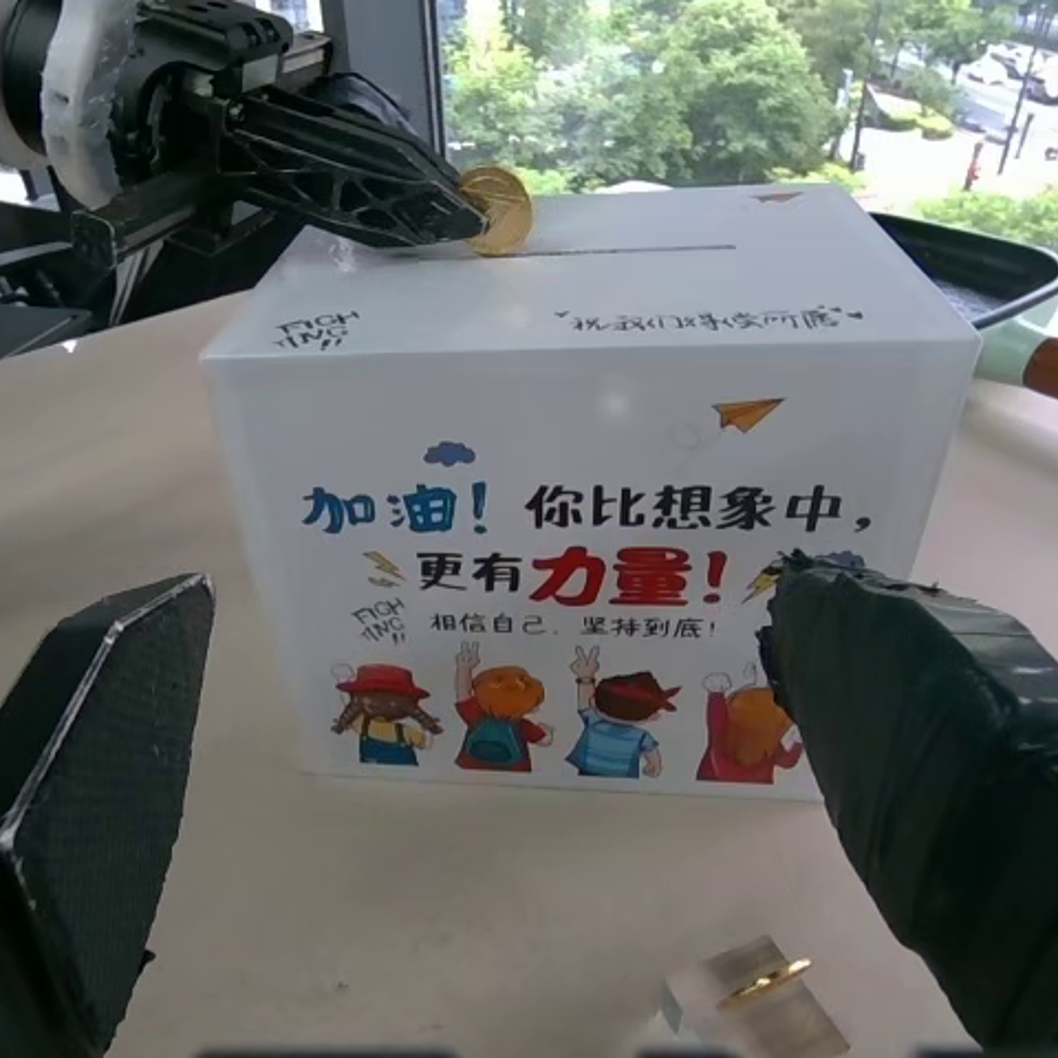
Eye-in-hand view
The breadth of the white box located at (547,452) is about 16.1 cm.
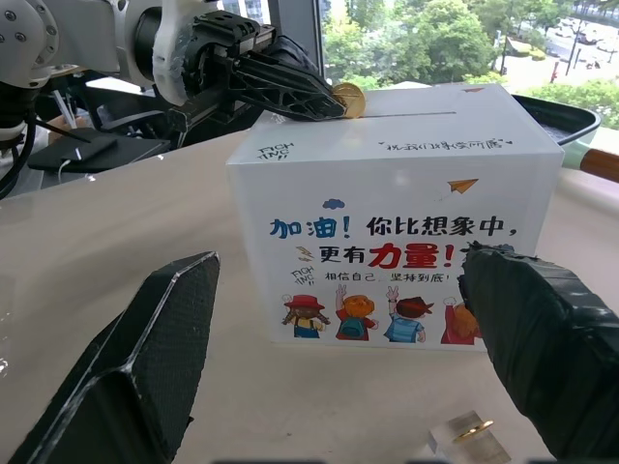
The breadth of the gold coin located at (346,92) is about 1.4 cm.
